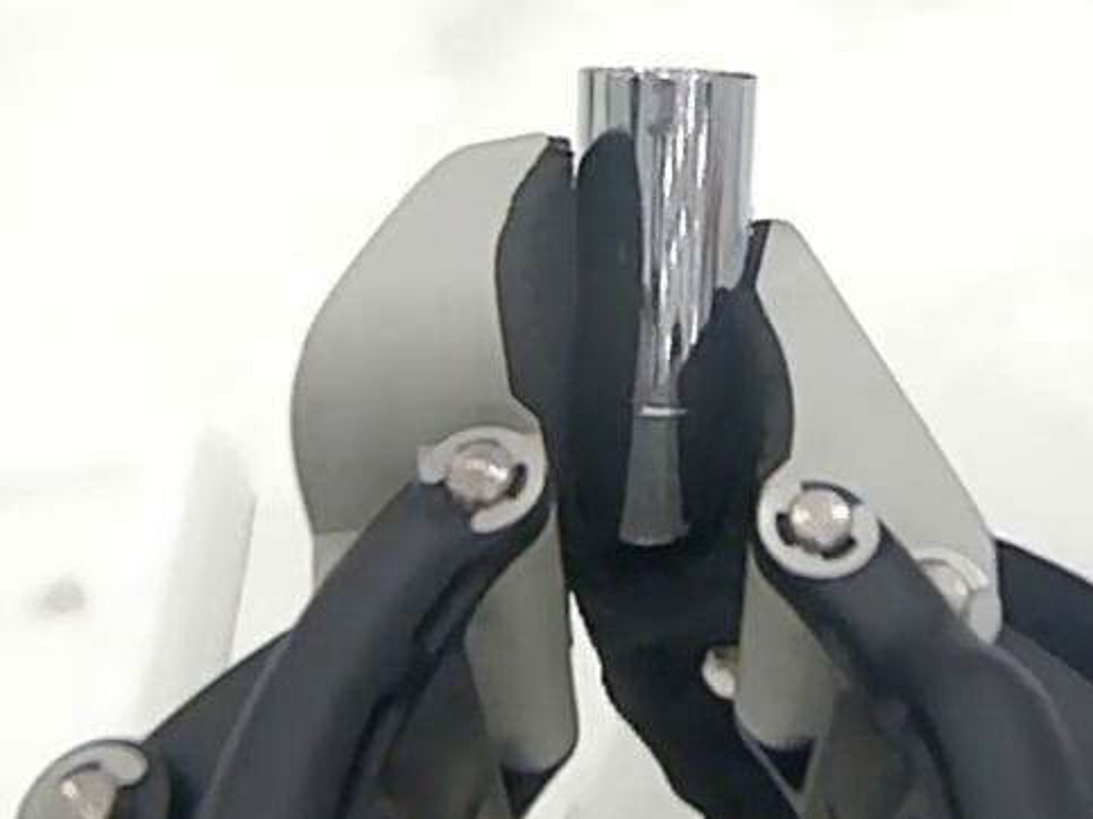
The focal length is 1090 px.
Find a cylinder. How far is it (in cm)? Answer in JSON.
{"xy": [659, 136], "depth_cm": 11.1}
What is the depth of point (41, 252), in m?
0.40
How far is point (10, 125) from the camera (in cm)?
45.1
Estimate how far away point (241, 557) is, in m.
0.31
